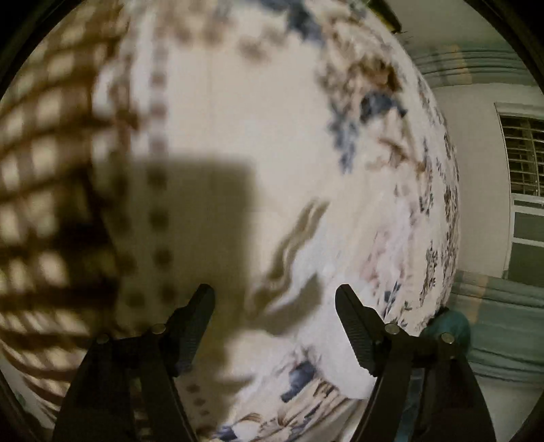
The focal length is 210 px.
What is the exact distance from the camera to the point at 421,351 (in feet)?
0.18

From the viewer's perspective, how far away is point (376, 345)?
0.07 m

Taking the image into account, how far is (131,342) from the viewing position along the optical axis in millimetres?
57

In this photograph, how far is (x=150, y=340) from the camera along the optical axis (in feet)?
0.19
